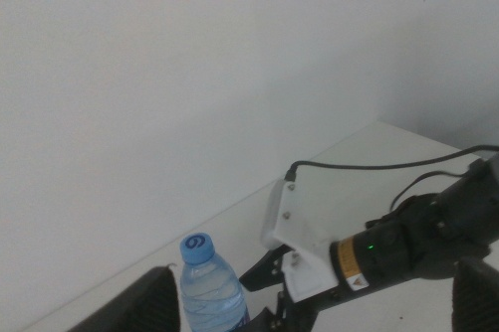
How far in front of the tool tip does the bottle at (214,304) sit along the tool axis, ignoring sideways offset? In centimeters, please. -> 28.3 centimeters along the approach axis.
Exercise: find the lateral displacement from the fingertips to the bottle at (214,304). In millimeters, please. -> 93 millimeters left, roughly.
